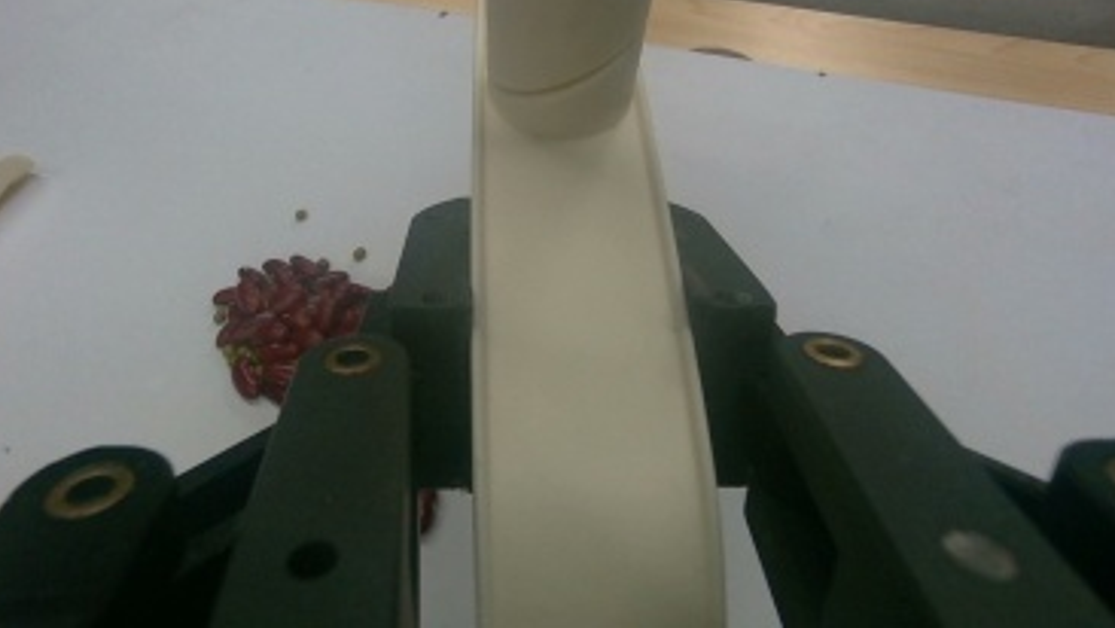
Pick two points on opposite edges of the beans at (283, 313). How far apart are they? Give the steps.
Actual size ≈ 4.9 cm
Edges: (229, 363), (332, 268)
Size in the image = √((332 − 229)² + (363 − 268)²) = 140 px
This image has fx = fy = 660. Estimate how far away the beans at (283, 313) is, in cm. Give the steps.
Depth = focal length × actual size / size in the image = 660 × 4.9 / 140 = 23.1 cm
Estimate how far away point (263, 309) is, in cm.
23.3
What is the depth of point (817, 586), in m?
0.063
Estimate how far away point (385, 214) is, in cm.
26.8
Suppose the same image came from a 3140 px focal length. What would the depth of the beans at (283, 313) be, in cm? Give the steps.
Depth = focal length × actual size / size in the image = 3140 × 4.9 / 140 = 109.9 cm
